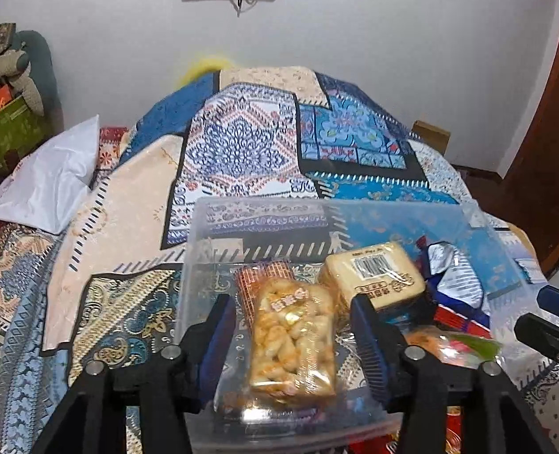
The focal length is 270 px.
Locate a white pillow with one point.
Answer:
(50, 179)

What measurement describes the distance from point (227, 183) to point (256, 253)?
0.107 m

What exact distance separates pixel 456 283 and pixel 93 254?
33.2 cm

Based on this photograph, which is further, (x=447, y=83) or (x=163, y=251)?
(x=447, y=83)

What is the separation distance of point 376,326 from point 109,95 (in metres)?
1.505

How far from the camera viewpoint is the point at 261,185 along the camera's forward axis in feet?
1.016

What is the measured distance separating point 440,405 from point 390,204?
17.3 cm

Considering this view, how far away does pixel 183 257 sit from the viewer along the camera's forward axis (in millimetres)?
234

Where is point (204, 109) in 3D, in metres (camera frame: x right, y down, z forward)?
(-0.116, -0.181, 0.380)

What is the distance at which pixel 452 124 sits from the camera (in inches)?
53.81

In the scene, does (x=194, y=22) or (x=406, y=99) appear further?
(x=406, y=99)

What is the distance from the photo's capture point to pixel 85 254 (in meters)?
0.232

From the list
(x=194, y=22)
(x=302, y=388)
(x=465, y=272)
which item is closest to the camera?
(x=302, y=388)

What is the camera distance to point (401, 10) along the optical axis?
0.892m

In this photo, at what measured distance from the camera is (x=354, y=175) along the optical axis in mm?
397

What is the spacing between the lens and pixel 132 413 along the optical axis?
0.136 meters

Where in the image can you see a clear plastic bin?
[205,228]

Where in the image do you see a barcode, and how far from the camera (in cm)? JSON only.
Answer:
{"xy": [372, 266], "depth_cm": 19.7}

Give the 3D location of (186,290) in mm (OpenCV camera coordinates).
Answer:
(-50, 34, 138)

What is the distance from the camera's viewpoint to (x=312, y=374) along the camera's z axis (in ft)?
0.402
